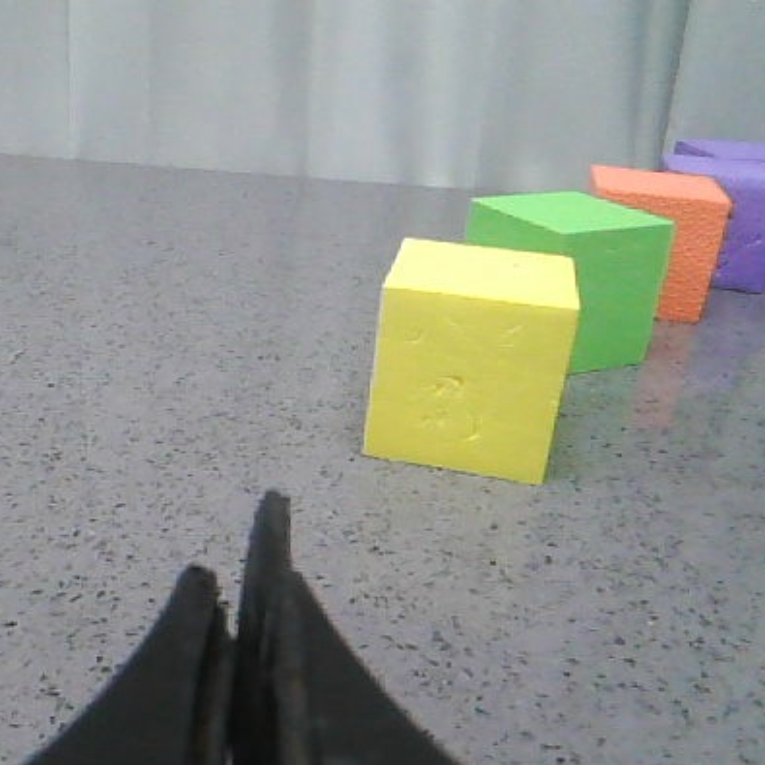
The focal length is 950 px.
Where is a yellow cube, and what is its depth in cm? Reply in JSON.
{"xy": [475, 320], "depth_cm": 29.4}
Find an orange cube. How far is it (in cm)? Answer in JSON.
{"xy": [690, 202], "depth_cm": 44.1}
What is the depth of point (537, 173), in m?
0.716
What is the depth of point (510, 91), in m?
0.692
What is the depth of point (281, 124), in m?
0.721
